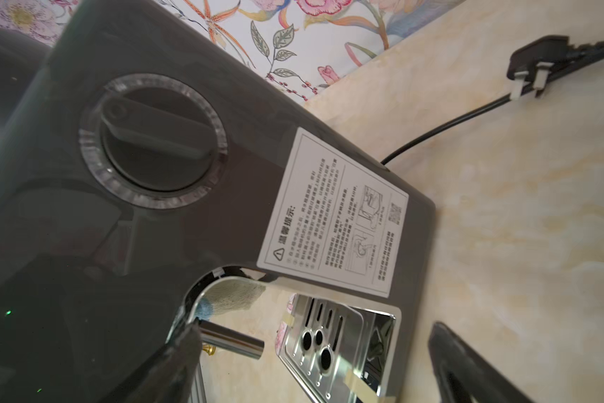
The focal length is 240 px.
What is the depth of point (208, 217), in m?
0.13
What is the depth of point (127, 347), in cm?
11.1
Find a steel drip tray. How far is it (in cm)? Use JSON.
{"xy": [336, 354], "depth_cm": 23.0}
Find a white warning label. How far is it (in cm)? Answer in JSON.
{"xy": [336, 217], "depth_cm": 17.1}
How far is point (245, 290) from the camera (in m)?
0.16
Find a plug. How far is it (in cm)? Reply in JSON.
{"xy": [531, 70], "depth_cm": 18.6}
